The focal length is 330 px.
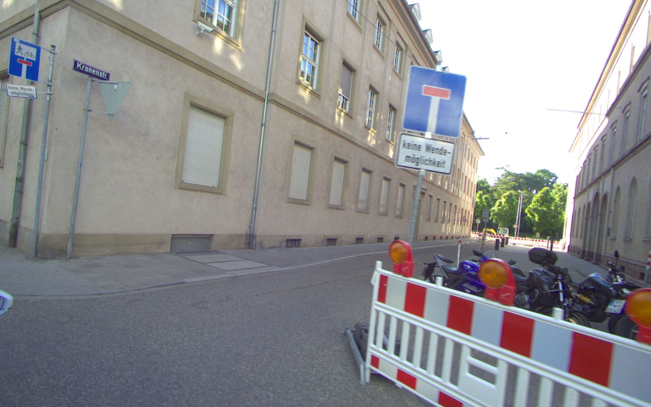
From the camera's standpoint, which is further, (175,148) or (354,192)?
(354,192)

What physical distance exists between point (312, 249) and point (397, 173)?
10331 millimetres

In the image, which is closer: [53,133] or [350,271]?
[53,133]

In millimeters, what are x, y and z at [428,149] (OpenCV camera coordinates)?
(967, -576, 3191)

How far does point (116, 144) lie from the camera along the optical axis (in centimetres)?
732

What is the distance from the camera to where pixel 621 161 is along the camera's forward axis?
17.9 metres

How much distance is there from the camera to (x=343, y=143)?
1519 centimetres

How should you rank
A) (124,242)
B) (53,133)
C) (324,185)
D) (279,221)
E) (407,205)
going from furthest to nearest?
(407,205) > (324,185) > (279,221) > (124,242) > (53,133)

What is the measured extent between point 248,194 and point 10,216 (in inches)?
223

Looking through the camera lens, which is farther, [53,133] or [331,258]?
[331,258]

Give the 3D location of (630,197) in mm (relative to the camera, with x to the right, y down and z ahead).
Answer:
(14536, -684, 16036)

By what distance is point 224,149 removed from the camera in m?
9.86

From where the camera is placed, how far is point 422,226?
2784cm

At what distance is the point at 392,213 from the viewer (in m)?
21.5

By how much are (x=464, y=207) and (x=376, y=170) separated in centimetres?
3075

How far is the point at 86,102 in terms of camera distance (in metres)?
6.48

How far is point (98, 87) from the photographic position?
6936 mm

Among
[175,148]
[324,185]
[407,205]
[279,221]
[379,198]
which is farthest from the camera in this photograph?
[407,205]

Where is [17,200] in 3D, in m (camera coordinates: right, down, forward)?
(-6.38, -0.25, 6.90)

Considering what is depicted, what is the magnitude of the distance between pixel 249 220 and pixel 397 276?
499 centimetres

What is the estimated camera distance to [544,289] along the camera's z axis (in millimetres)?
5164

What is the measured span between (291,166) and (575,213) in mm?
36151

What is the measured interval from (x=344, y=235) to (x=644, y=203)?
12.6 m
